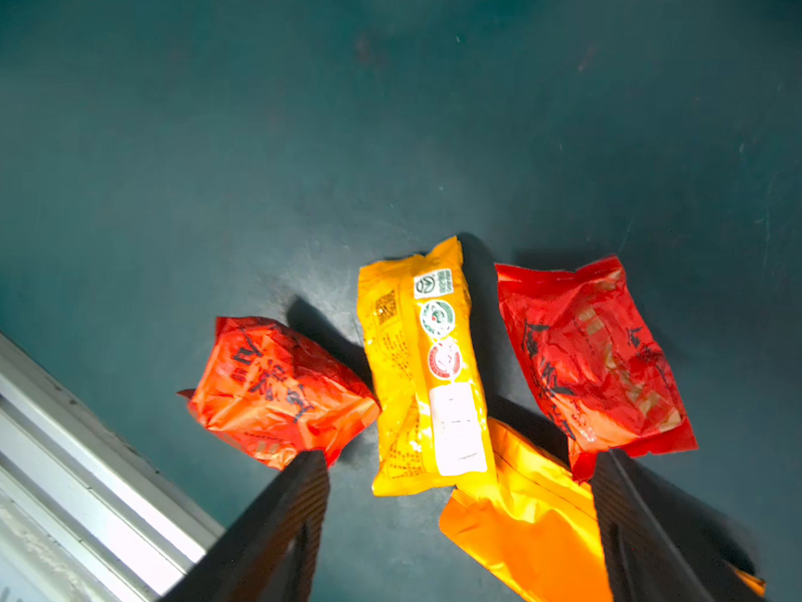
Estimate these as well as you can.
Q1. If a laser dot intended for the metal rail near [24, 398] fell on the yellow sachet near [424, 366], would the dot be off to the right or left of where it should be?
A1. right

Q2. When the metal rail near [24, 398] is pulled away from the yellow sachet near [424, 366], which side of the metal rail near [24, 398] goes first, left or right?
A2. left

